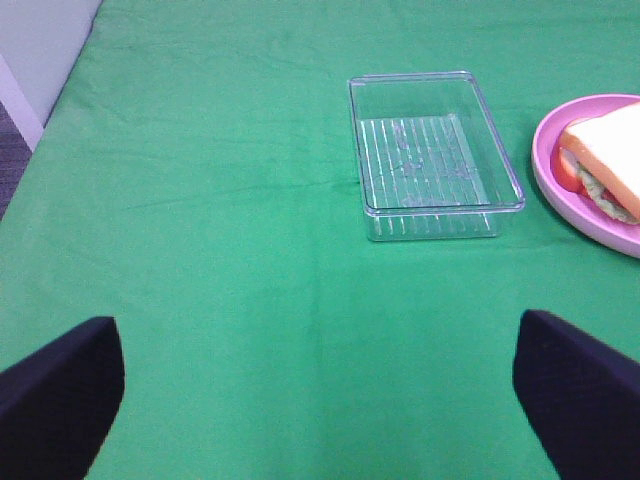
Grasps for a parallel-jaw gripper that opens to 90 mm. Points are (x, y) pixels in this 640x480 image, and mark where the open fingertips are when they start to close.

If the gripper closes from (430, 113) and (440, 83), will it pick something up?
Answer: Yes

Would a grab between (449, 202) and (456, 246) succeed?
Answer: Yes

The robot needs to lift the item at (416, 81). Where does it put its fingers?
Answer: [[334, 132], [370, 144]]

